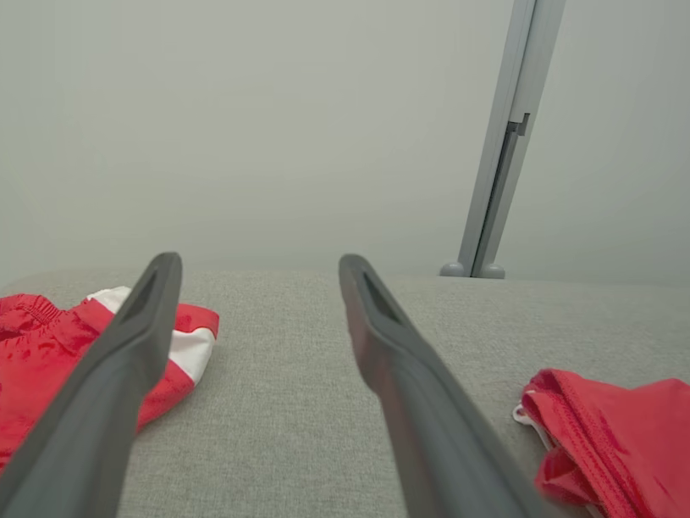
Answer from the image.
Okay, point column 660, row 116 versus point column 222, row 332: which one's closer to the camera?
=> point column 222, row 332
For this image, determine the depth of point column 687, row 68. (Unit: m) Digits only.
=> 0.666
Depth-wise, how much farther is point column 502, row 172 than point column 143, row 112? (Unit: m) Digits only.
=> 0.108
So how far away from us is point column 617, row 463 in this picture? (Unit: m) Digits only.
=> 0.225
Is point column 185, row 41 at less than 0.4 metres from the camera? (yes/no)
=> No
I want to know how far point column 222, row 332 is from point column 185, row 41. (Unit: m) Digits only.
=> 0.486
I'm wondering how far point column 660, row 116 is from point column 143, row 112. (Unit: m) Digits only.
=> 0.815
